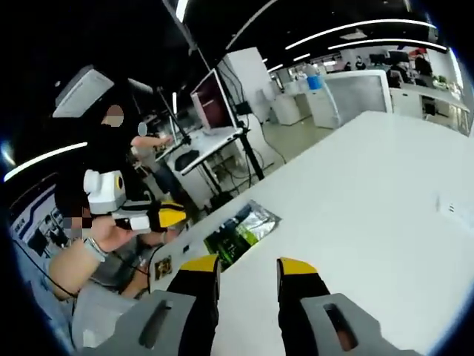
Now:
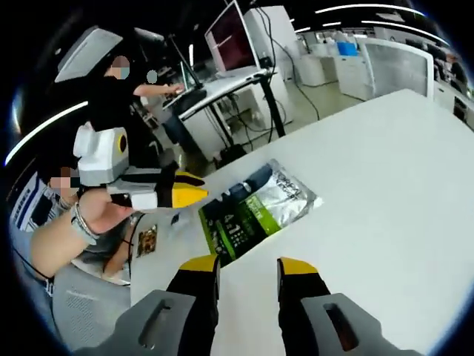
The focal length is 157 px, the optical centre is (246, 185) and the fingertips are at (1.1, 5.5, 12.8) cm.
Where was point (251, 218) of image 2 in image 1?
[240, 238]
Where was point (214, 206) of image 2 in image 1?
[214, 236]
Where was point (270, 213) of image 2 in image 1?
[252, 233]
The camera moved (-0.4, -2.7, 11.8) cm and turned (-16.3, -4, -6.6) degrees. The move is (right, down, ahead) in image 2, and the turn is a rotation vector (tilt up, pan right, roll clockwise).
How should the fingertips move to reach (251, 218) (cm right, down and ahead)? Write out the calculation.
Match in image 1: (240, 238)
Lens distortion: too large to triangulate
Estimated depth ≈ 20.8 cm
Right of the camera = (x - centre x) * depth / focal length = (251 - 246) * 20.8 / 157 = 0.7 cm
Down from the camera = (y - centre y) * depth / focal length = (218 - 185) * 20.8 / 157 = 4.4 cm
From the fingertips = (right, down, depth) - fingertips = (0.7, 4.4, 20.8) - (1.1, 5.5, 12.8) = (-0.4, -1.1, 8.0) cm
Between the fingers? no
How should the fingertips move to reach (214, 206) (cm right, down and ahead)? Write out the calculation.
Match in image 1: (214, 236)
Lens distortion: too large to triangulate
Estimated depth ≈ 24.9 cm
Right of the camera = (x - centre x) * depth / focal length = (214 - 246) * 24.9 / 157 = -5.1 cm
Down from the camera = (y - centre y) * depth / focal length = (206 - 185) * 24.9 / 157 = 3.3 cm
From the fingertips = (right, down, depth) - fingertips = (-5.1, 3.3, 24.9) - (1.1, 5.5, 12.8) = (-6.2, -2.2, 12.1) cm
Between the fingers? no
